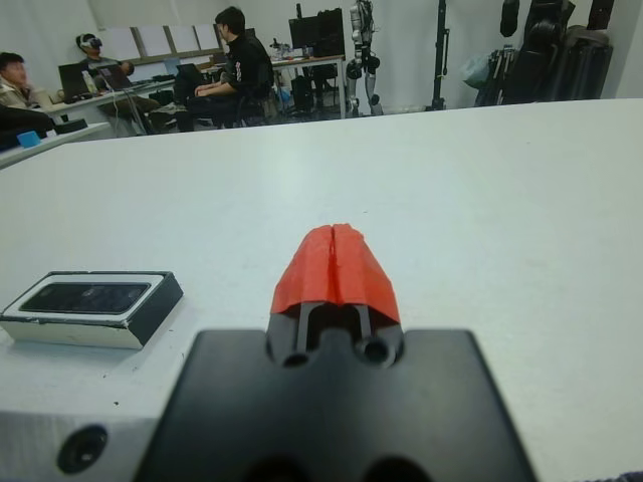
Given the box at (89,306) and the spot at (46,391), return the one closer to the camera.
Looks like the spot at (46,391).
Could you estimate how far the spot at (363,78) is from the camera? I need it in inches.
107.9 in from the camera.
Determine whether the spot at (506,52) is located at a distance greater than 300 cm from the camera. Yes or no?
no
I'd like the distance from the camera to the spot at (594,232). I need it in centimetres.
The depth is 22.7 cm.
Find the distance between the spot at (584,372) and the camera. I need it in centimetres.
About 13.7 cm.
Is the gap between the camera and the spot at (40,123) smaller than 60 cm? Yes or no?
no
